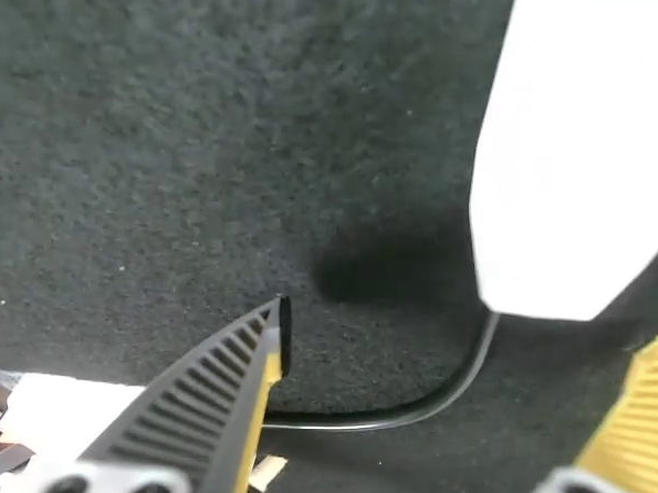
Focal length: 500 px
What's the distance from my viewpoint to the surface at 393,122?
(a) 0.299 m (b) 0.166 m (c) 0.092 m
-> (c) 0.092 m
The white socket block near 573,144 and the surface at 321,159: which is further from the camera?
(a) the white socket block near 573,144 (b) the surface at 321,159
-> (b) the surface at 321,159
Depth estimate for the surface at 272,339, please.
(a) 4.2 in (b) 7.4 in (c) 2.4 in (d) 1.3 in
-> (a) 4.2 in
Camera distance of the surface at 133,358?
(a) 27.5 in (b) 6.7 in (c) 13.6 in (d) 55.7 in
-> (b) 6.7 in
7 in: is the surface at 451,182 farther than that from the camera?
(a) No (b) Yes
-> (a) No
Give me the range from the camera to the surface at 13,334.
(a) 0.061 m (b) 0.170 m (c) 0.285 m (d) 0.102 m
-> (b) 0.170 m
